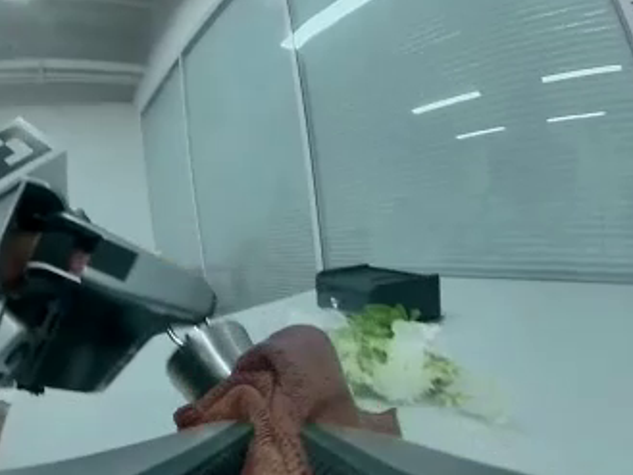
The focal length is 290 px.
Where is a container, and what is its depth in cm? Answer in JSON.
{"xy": [210, 358], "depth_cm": 14.9}
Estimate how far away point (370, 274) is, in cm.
60.4
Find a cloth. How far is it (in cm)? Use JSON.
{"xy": [276, 466], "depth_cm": 9.5}
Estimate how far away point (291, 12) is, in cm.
101.9
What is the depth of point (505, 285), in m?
0.600
